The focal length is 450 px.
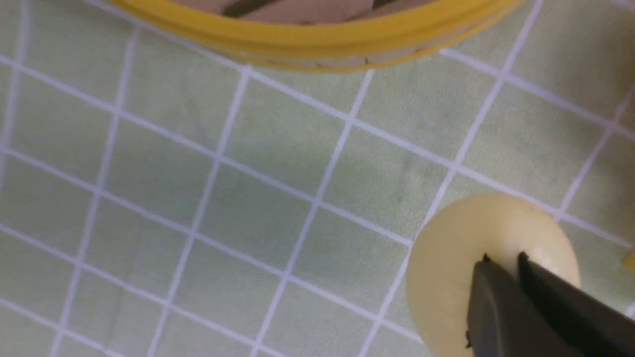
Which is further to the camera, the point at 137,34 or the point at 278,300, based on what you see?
the point at 278,300

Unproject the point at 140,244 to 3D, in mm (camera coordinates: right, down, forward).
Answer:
(-88, 27, 214)

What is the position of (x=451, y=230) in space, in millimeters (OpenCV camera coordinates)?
(36, 13, 130)

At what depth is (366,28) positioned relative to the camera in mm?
115

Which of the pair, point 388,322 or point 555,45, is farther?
point 388,322

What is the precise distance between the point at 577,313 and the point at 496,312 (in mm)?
15

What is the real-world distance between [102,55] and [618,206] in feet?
0.735

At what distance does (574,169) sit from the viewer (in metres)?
0.181

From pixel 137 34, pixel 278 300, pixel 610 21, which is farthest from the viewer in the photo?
pixel 278 300

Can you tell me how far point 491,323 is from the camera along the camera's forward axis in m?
0.090

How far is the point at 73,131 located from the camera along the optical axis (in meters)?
0.205

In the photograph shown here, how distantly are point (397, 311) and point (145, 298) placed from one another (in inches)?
4.78

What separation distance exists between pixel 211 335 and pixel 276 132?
4.16 inches

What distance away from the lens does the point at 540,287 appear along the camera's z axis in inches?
3.91

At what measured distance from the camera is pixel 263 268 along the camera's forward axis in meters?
0.209

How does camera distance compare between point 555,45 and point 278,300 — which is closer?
point 555,45

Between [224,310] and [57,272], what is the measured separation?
0.086 metres

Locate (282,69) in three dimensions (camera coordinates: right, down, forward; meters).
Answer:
(-0.018, -0.048, 0.185)

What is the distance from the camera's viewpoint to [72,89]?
20.0 centimetres

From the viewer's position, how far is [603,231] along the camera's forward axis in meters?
0.186

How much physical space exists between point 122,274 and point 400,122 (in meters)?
0.150

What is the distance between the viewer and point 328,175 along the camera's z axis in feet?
0.639

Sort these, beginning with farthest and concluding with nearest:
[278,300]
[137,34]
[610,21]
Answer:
[278,300] → [137,34] → [610,21]
